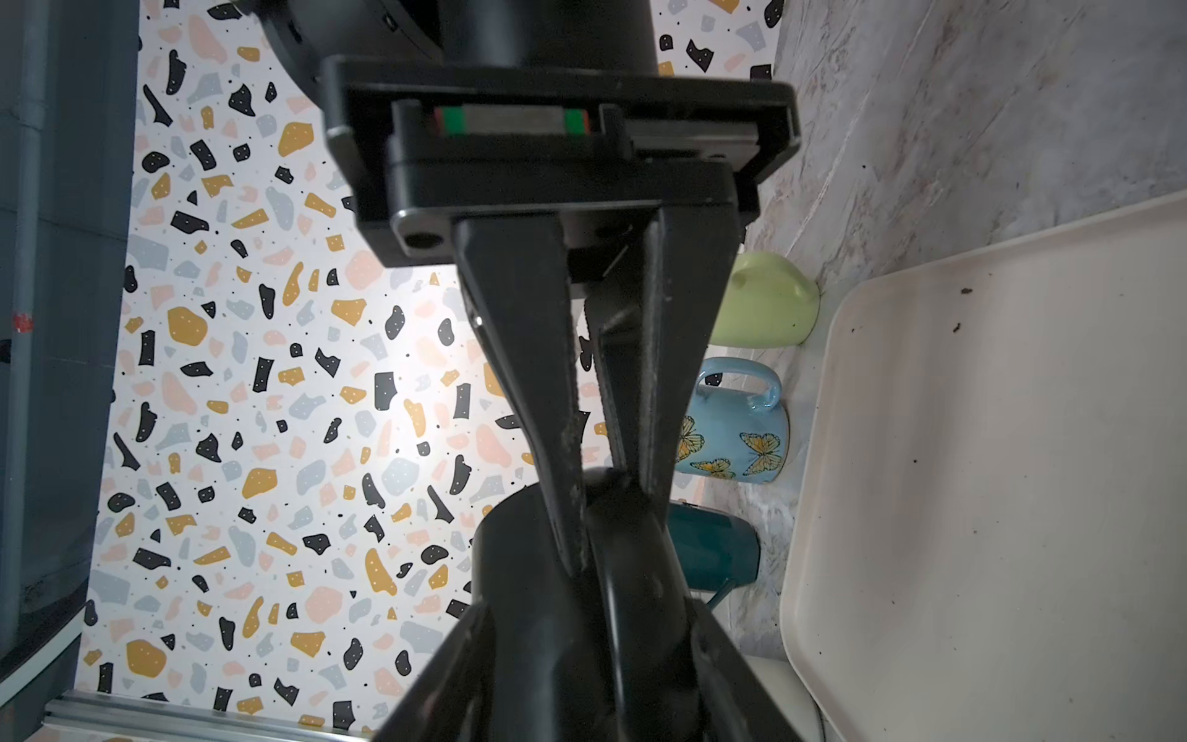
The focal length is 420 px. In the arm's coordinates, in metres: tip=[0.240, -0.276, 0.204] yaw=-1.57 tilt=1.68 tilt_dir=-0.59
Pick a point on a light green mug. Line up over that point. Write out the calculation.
Light green mug: at (768, 310)
Spot straight below the gripper: (582, 631)
Error right in the picture ~ 0.179 m
Error up in the picture ~ 0.251 m
Picture right, in the arm's axes = (cos(yaw), sin(yaw)) = (cos(-1.57), sin(-1.57)) = (0.001, -1.000)
Picture up, in the arm's axes = (-sin(yaw), cos(yaw)) = (1.000, 0.001)
Move = error right * picture right + error up * picture up = 0.179 * (0.001, -1.000) + 0.251 * (1.000, 0.001) = (0.251, -0.179) m
New position = tip + move = (0.240, -0.276) + (0.251, -0.179) = (0.491, -0.455) m
Distance to move = sqrt(0.251**2 + (-0.179)**2) = 0.308 m
Already lined up (within 0.02 m)? 0.308 >= 0.02, so no
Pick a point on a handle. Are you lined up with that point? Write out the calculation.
Handle: at (723, 364)
Spot straight below the gripper: (582, 631)
Error right in the picture ~ 0.129 m
Error up in the picture ~ 0.259 m
Picture right, in the arm's axes = (cos(yaw), sin(yaw)) = (cos(-1.57), sin(-1.57)) = (0.001, -1.000)
Picture up, in the arm's axes = (-sin(yaw), cos(yaw)) = (1.000, 0.001)
Move = error right * picture right + error up * picture up = 0.129 * (0.001, -1.000) + 0.259 * (1.000, 0.001) = (0.259, -0.129) m
New position = tip + move = (0.240, -0.276) + (0.259, -0.129) = (0.499, -0.405) m
Distance to move = sqrt(0.259**2 + (-0.129)**2) = 0.289 m
Lined up (within 0.02 m)? 0.289 >= 0.02, so no
